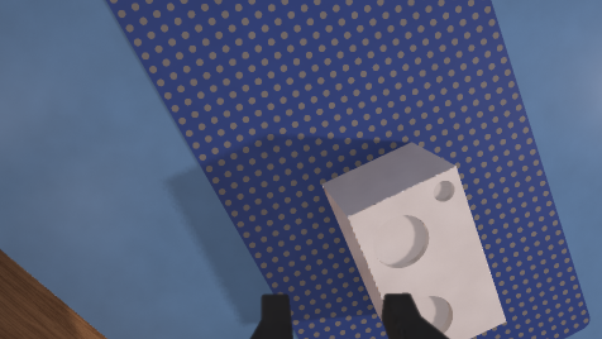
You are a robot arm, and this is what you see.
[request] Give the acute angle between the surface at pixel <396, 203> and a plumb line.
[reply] Approximately 89 degrees.
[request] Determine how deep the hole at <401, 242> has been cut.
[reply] Approximately 0.2 inches.
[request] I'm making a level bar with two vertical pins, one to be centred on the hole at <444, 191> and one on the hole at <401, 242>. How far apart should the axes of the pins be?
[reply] Approximately 1.9 inches.
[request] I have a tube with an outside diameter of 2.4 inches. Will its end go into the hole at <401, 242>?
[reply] No.
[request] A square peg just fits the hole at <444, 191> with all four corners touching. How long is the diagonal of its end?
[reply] Approximately 0.6 inches.
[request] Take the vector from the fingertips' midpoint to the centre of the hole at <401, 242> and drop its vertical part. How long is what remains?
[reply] Approximately 5.5 inches.
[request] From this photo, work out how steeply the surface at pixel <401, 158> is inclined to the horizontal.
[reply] Approximately 90 degrees.
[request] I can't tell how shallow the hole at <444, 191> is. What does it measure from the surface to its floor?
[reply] Approximately 0.2 inches.
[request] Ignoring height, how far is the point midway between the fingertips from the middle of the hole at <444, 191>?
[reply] Approximately 5.8 inches.
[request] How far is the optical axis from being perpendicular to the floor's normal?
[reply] Approximately 69 degrees.
